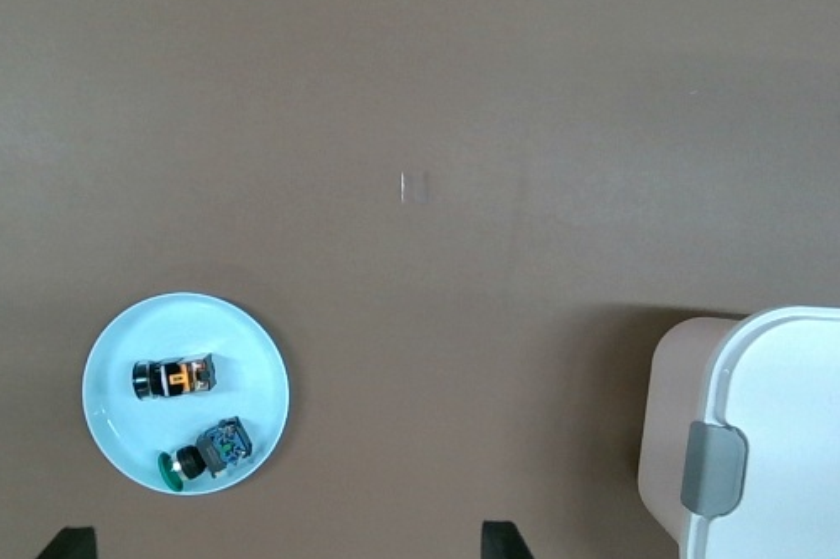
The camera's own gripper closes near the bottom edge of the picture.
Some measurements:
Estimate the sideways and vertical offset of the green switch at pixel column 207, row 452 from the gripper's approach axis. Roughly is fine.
You'd move 11 cm left and 12 cm down.
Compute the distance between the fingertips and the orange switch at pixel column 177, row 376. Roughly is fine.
42 cm.
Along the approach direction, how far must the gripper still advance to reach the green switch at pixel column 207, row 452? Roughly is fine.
Roughly 41 cm ahead of the tips.
